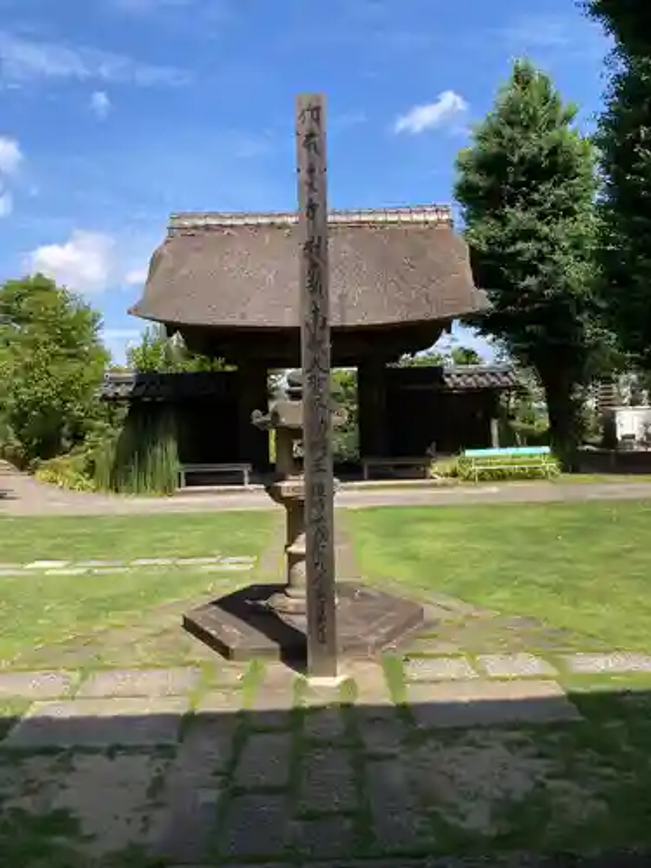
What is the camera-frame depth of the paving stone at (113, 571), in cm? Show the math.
Edge pixels: (89, 572), (130, 568)
Real size parallel to the image plane ≈ 39.3 cm
Size in the image = √((130 − 89)² + (572 − 568)²) = 41 px
Focal length ≈ 800 px
Depth = focal length × real size ÷ size in the image = 800 × 39.3 ÷ 41 = 766.8 cm
